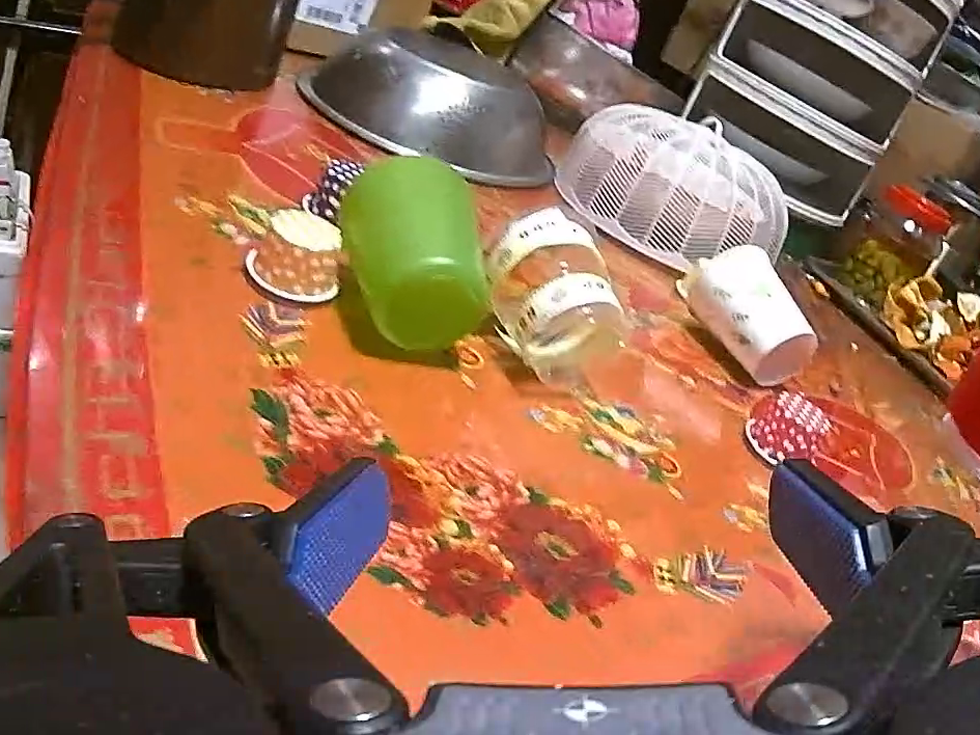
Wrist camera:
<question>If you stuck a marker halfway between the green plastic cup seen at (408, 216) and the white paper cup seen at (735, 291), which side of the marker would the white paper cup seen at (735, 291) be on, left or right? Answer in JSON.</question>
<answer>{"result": "right"}</answer>
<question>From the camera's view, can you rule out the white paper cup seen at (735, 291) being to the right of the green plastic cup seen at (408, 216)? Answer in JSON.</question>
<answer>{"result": "no"}</answer>
